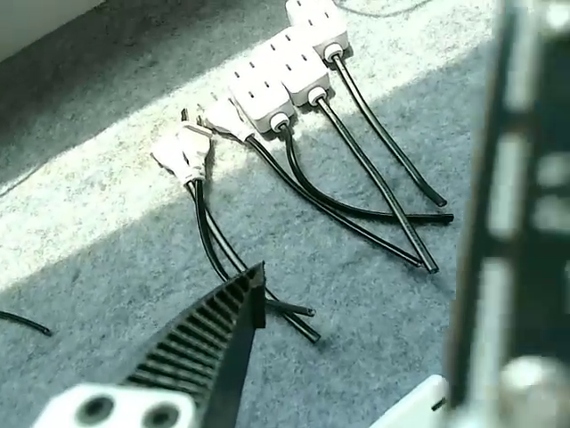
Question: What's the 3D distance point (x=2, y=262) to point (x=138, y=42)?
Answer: Looks like 18.7 centimeters.

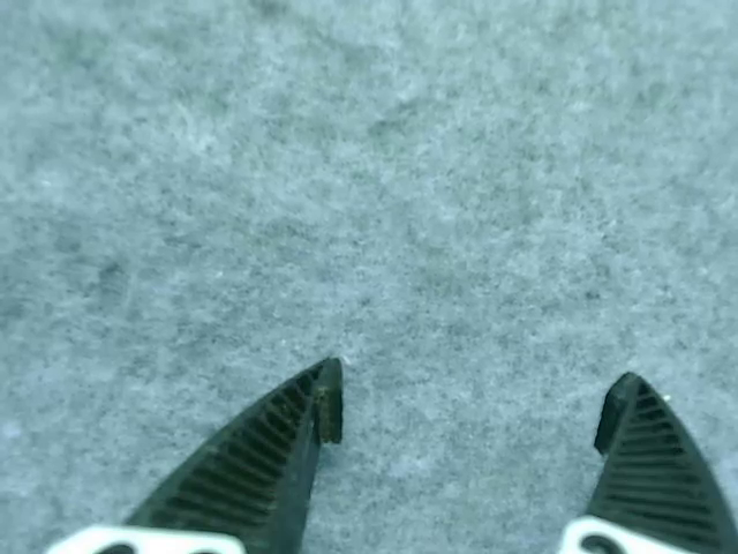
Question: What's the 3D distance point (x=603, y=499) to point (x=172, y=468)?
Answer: Looks like 9.4 centimeters.

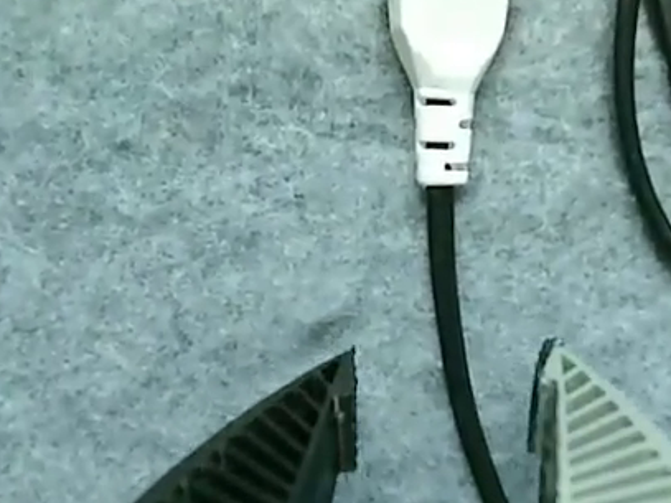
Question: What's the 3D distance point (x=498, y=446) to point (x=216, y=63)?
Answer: Looks like 8.6 centimeters.

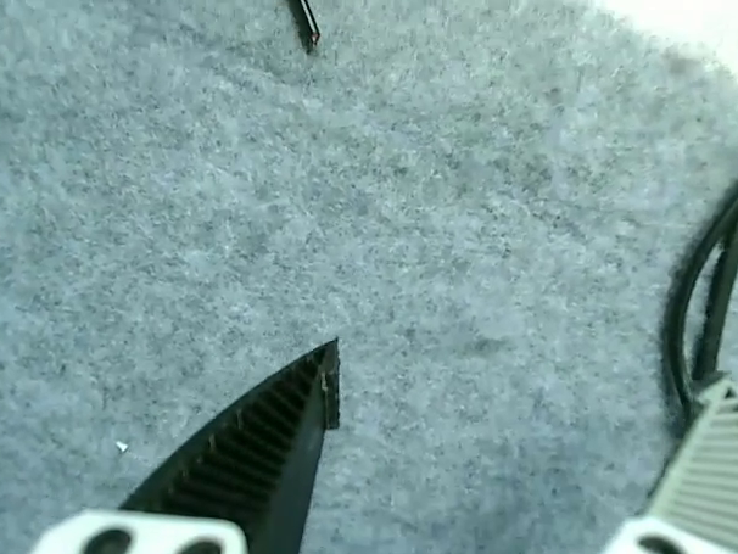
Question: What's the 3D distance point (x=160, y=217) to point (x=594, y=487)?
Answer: Looks like 13.3 centimeters.

